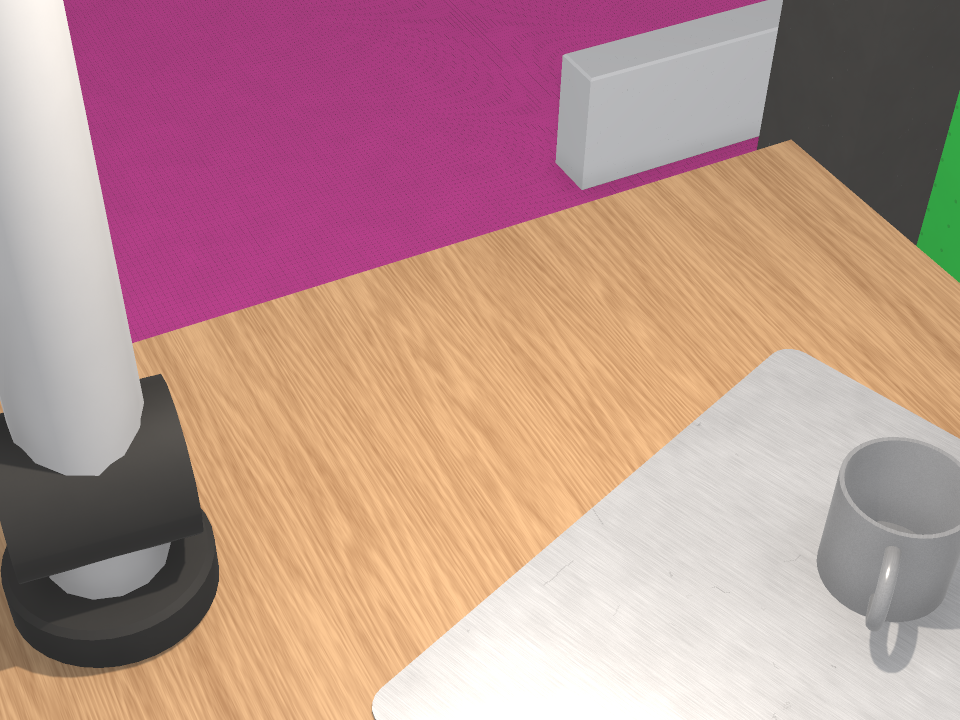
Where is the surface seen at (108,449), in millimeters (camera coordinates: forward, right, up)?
(813, -203, -49)

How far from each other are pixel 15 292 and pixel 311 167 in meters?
1.840

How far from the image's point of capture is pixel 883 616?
2.834 feet

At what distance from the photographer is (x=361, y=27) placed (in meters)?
2.902

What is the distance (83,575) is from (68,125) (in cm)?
28.4

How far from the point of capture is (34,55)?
680 mm

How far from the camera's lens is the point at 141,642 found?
87.4 cm

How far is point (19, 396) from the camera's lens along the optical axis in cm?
78.4

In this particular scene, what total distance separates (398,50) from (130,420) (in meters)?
2.117

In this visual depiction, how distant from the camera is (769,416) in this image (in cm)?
105.0

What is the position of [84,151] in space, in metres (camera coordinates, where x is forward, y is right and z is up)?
(0.730, -0.194, 0.102)

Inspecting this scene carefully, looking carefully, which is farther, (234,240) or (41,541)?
(234,240)

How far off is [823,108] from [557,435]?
1.077 metres

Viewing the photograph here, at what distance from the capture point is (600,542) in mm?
962

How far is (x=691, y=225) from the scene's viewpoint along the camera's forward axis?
1.214 metres

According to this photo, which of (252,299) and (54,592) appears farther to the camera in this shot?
(252,299)

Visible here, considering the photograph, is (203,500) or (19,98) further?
(203,500)

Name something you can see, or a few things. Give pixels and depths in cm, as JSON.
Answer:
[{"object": "mug", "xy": [882, 554], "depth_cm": 88.3}]
